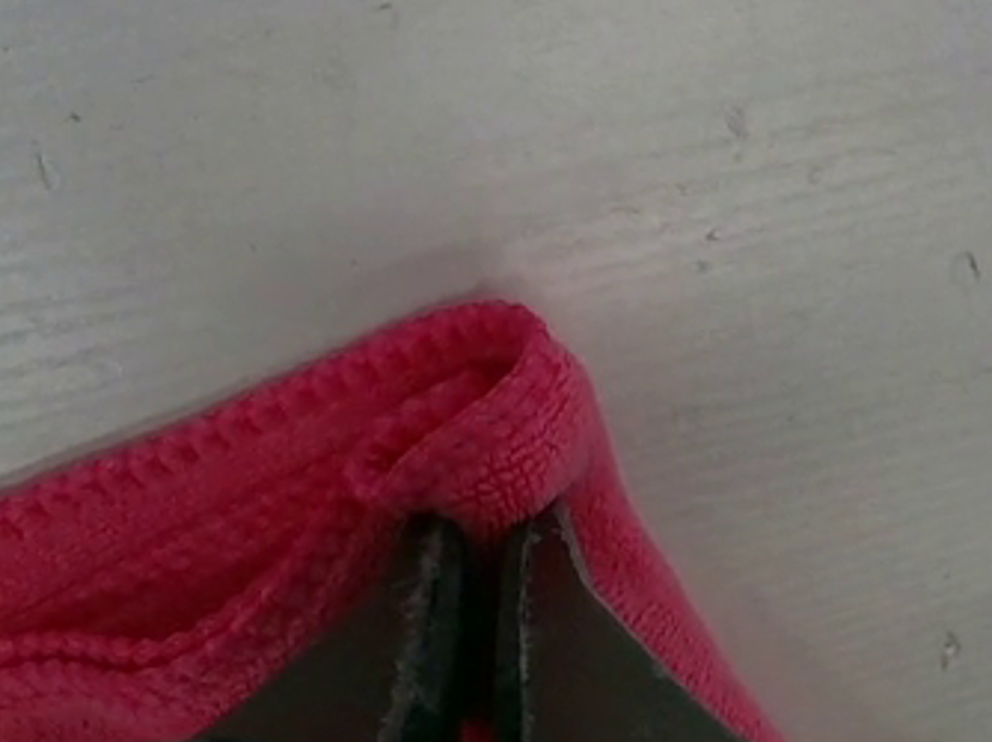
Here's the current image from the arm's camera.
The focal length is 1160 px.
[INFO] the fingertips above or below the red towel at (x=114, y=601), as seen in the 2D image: above
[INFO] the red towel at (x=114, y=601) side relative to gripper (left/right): left
